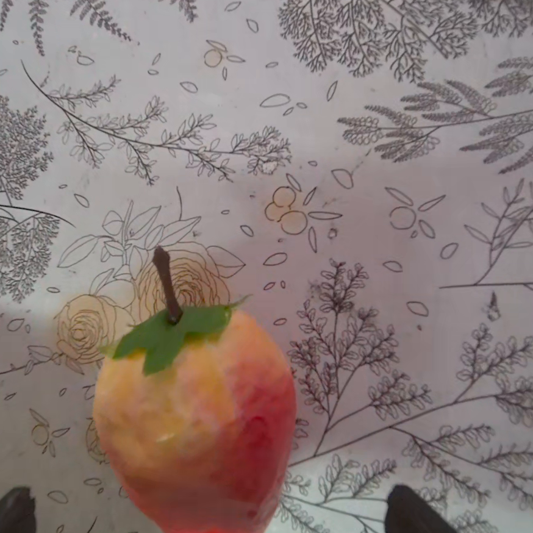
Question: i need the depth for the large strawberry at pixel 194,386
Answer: Roughly 0.100 m.

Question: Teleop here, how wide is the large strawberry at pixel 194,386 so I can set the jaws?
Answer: Roughly 0.055 m.

